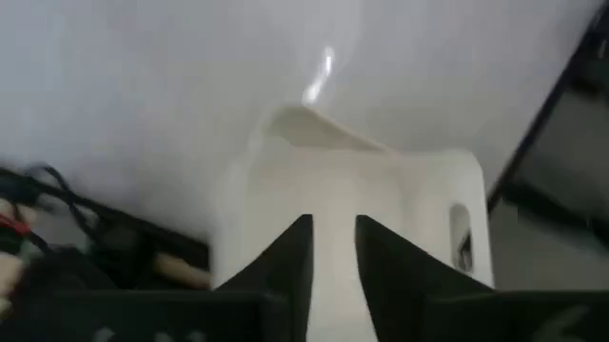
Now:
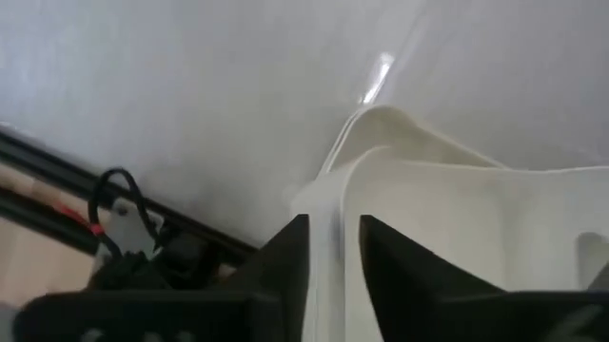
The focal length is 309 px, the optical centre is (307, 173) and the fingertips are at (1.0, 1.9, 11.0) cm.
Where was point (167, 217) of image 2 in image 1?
[100, 212]
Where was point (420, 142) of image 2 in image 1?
[329, 133]
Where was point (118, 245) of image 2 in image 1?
[46, 241]
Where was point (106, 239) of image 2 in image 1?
[32, 237]
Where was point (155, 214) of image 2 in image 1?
[86, 209]
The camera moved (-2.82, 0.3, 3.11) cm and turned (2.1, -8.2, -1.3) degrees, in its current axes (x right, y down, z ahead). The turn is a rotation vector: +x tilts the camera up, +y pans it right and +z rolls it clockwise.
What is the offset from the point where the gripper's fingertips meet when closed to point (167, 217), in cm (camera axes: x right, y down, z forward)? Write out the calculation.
Match in image 1: (100, 212)
Lens distortion: small, but the shift is too small to rely on once the turn is undone
Estimated depth ≈ 31.8 cm
Right of the camera = (x - centre x) * depth / focal length = (167 - 307) * 31.8 / 309 = -14.4 cm
Down from the camera = (y - centre y) * depth / focal length = (217 - 173) * 31.8 / 309 = 4.5 cm
From the fingertips = (right, down, depth) - fingertips = (-14.4, 4.5, 31.8) - (1.0, 1.9, 11.0) = (-15.4, 2.6, 20.8) cm
Would the fingertips close on that exact spot? no
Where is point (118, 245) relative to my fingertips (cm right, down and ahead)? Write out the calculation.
Match in image 1: (46, 241)
Lens distortion: small
With the camera's turn undone = (46, 241) rotated by (-2.1, 8.2, 1.3) degrees = (111, 241)
Parallax in x = 111 - 118 = -7 px, too small to triangulate
Estimated depth ≈ 29.2 cm
Right of the camera ≈ -18.0 cm
Down from the camera ≈ 6.9 cm
From the fingertips = (right, down, depth) - fingertips = (-18.0, 6.9, 29.2) - (1.0, 1.9, 11.0) = (-19.0, 5.0, 18.2) cm
Would the fingertips close on that exact spot? no
